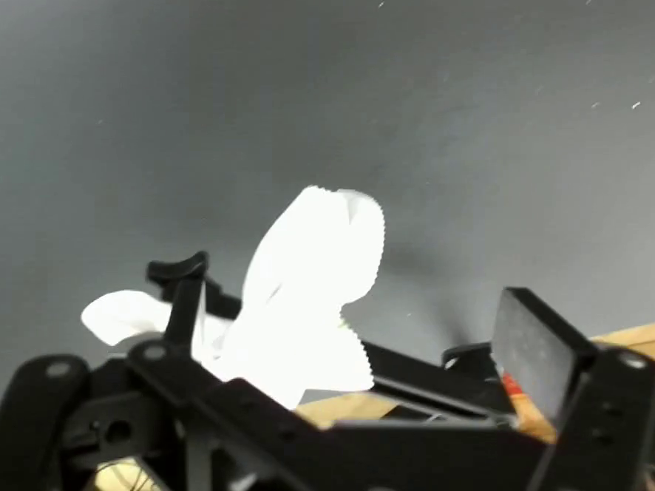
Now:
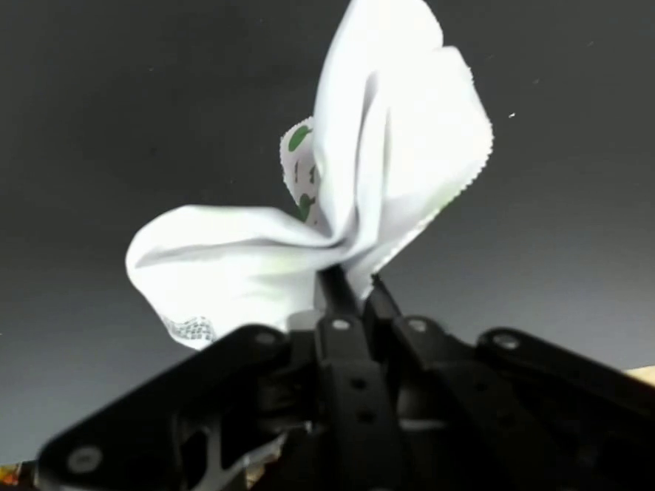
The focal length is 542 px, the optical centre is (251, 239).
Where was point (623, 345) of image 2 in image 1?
out of view
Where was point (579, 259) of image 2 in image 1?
out of view
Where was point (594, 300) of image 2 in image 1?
out of view
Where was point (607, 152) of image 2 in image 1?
out of view
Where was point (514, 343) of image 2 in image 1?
on the gripper
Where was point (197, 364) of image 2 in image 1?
on the gripper
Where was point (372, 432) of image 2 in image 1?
on the gripper
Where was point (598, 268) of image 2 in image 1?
out of view
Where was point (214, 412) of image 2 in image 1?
on the gripper
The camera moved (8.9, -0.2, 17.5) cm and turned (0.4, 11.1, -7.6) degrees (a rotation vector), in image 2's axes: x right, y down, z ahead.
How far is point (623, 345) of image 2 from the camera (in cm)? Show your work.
In image 1: out of view, so can't triangulate
Depth ≈ 53.2 cm
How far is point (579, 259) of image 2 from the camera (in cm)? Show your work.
In image 1: out of view, so can't triangulate
Depth ≈ 44.1 cm
